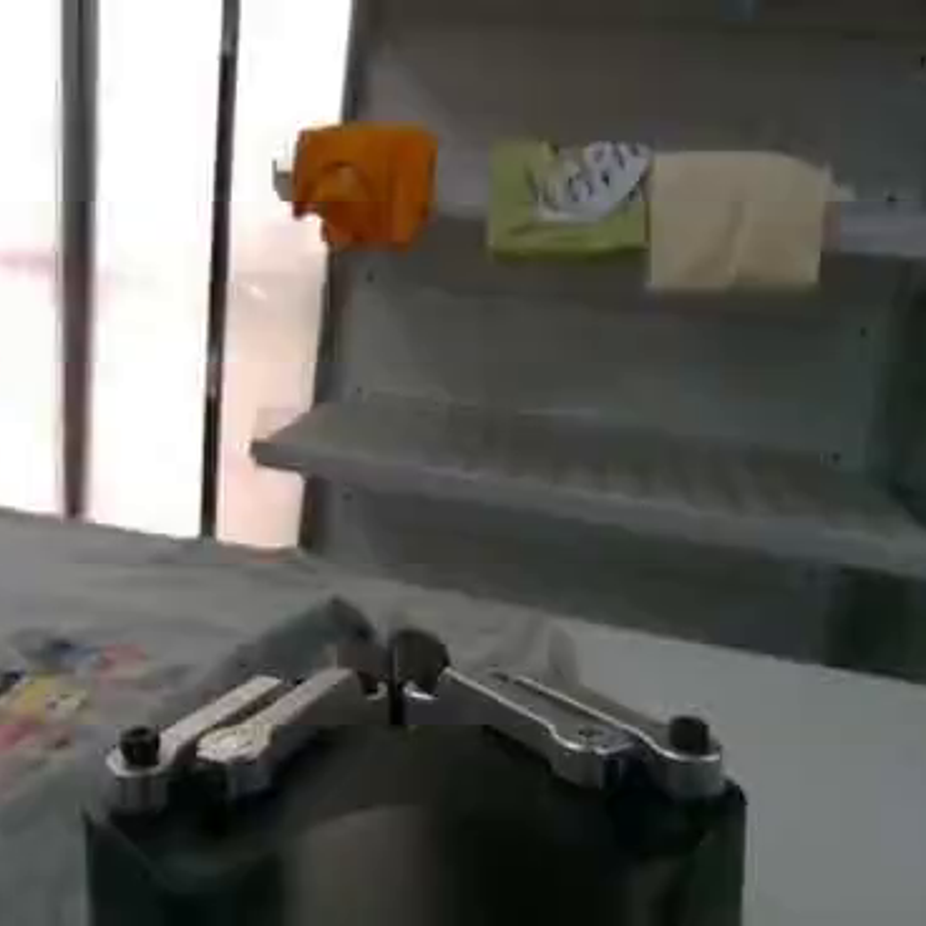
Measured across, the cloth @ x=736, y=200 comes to 188 millimetres.
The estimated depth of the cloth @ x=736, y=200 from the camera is 945 millimetres.
